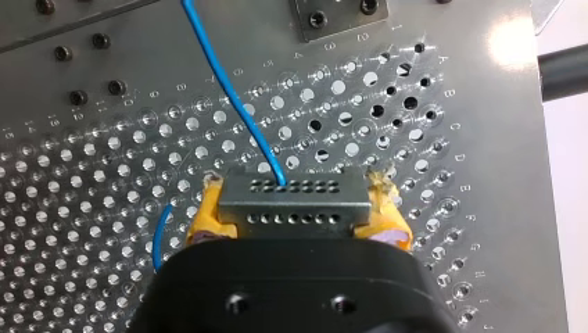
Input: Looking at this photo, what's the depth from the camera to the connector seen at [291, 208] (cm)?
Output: approximately 12.0 centimeters
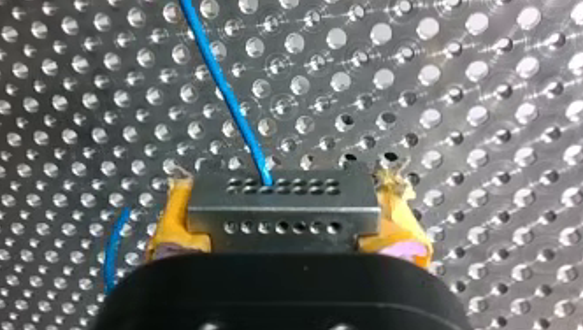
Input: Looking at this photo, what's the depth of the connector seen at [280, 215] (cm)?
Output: approximately 12.1 centimeters
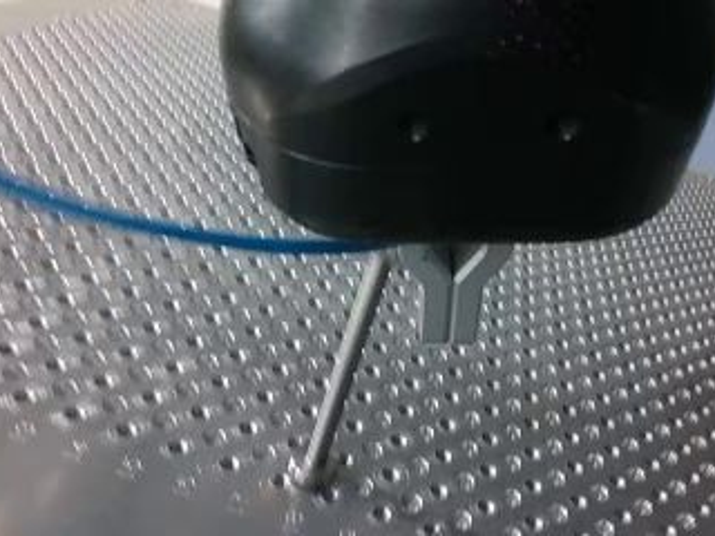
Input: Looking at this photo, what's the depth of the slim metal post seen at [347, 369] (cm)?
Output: approximately 23.1 centimeters
